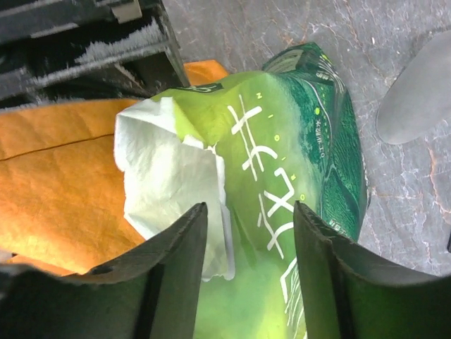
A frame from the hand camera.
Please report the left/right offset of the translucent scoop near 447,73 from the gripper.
The off-center distance of the translucent scoop near 447,73 from the gripper centerline is 15.9 centimeters right.
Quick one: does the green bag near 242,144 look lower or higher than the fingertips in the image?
In the image, the green bag near 242,144 appears higher than the fingertips.
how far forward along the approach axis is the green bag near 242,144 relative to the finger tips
In the gripper's forward direction, the gap from the tips to the green bag near 242,144 measures 2.9 centimeters.
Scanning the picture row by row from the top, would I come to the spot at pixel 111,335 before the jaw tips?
No.
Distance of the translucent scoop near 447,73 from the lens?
Measured from the camera, the translucent scoop near 447,73 is 24.4 centimeters away.
